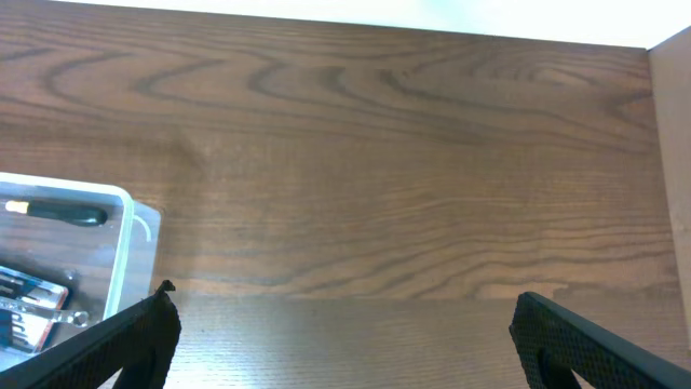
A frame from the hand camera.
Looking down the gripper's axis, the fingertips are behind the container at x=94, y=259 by 0.25 metres.
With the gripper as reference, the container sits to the left.
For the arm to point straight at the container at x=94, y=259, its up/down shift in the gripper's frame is 0.16 metres down.
